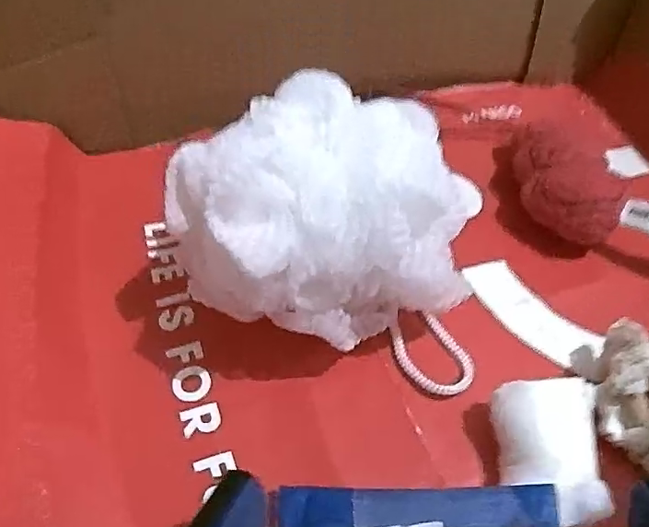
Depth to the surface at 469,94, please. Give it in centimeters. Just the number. 29.0
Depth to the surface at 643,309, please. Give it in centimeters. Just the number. 19.8
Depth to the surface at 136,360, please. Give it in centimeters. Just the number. 18.4
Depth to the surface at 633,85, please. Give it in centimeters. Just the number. 28.5
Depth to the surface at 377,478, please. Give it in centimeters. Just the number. 15.6
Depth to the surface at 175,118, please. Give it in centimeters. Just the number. 25.7
